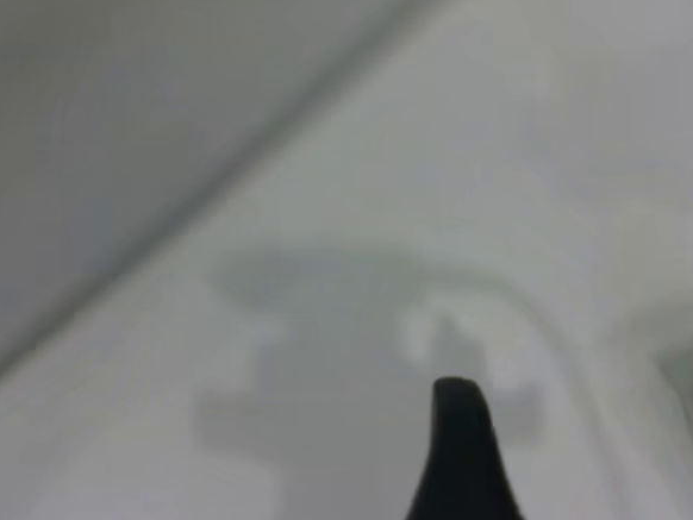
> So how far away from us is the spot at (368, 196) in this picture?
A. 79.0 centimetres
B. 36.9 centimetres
B
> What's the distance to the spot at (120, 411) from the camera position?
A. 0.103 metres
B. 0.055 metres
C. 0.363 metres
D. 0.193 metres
C
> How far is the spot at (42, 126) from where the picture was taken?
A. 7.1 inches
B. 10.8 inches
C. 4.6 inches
B
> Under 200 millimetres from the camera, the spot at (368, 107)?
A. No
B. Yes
A
